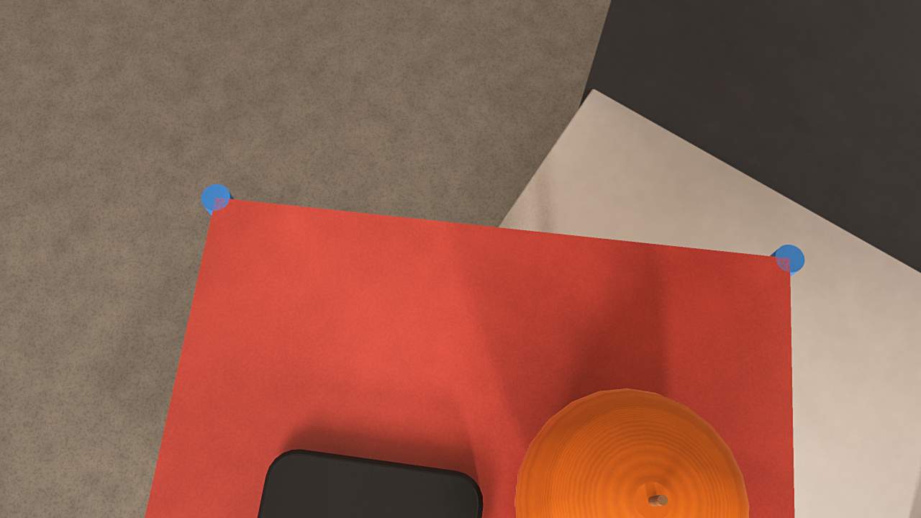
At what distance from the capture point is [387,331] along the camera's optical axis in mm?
281

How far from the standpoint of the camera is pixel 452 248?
290 mm

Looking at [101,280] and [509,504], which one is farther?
[101,280]

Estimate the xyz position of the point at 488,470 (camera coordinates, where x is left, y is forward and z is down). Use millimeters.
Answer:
(-9, 266, 70)

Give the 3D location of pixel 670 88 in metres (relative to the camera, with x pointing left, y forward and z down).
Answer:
(-0.244, 0.937, -0.199)

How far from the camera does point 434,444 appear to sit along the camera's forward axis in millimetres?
269

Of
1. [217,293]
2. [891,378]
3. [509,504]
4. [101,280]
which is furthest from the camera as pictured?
[101,280]

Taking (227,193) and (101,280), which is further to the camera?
(101,280)

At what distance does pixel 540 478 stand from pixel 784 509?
0.318ft

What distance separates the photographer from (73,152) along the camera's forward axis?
202.2 cm

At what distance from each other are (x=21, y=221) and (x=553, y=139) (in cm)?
132.5

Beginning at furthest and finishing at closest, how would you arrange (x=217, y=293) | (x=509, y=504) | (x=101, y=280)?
(x=101, y=280) > (x=217, y=293) > (x=509, y=504)

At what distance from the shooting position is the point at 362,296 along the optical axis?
285mm

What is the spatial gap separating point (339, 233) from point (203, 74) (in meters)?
1.963

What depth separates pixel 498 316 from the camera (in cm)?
28.3

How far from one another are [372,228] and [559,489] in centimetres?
12.2

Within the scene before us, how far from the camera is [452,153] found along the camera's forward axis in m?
2.028

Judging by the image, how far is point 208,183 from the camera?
199.9 centimetres

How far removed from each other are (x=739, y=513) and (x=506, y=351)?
0.094m

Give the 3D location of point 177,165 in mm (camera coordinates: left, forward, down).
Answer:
(707, 2013, -234)

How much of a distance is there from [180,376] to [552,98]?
1890 mm

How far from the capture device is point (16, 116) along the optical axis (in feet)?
6.733
